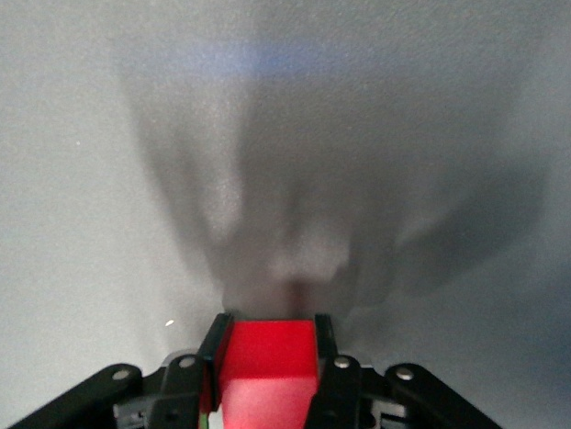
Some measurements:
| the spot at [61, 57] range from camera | 4.2 in |
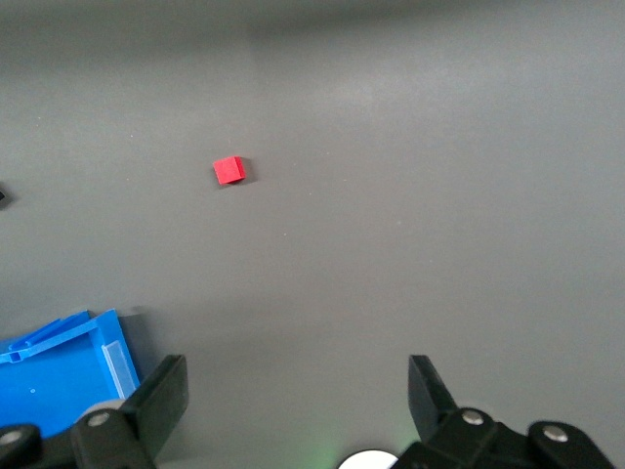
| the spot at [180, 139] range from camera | 23.8 in |
